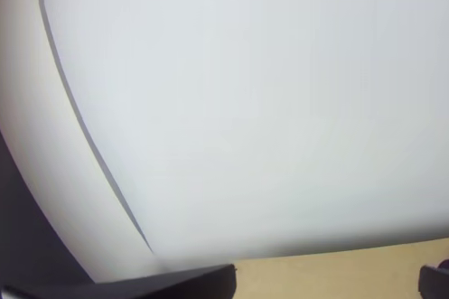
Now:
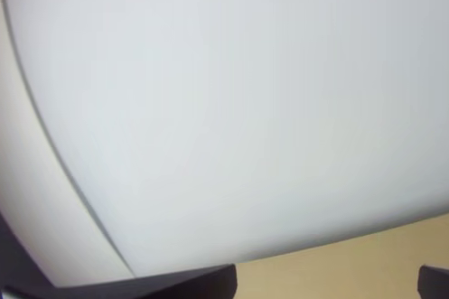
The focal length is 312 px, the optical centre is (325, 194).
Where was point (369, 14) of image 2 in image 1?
[429, 5]
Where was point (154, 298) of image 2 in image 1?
on the gripper
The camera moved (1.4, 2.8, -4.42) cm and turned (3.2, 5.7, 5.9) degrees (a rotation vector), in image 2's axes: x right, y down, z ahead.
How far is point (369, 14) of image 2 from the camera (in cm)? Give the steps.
Same point in image 1: (429, 5)
Lens distortion: too large to triangulate
Depth by eye ≈ 47.8 cm
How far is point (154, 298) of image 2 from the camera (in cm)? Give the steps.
Same point in image 1: it moves with the camera, so can't triangulate
Depth by eye ≈ 6.0 cm
